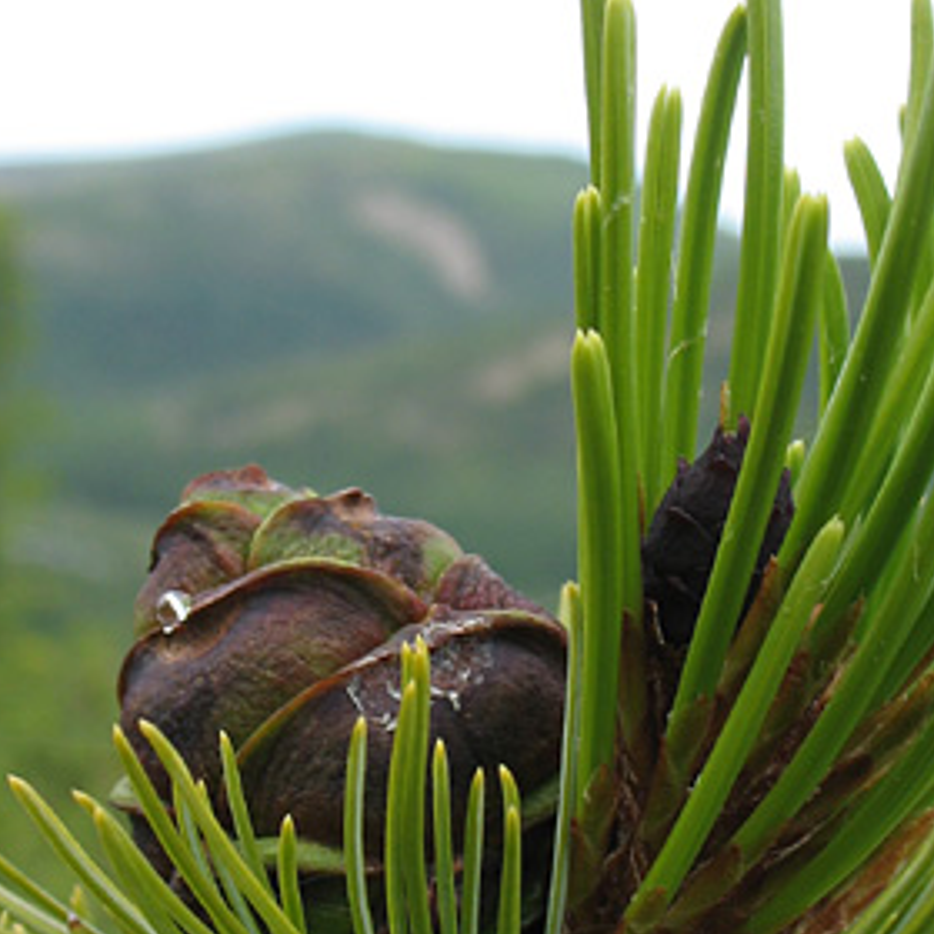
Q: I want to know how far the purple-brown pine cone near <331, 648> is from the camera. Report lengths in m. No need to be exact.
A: 0.18
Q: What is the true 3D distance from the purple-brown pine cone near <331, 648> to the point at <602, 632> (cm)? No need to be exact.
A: 2
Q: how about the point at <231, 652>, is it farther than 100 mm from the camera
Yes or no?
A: Yes
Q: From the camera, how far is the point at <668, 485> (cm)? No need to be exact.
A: 17
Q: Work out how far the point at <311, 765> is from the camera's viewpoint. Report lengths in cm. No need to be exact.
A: 17
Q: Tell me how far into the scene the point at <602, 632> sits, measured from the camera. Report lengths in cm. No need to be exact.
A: 17
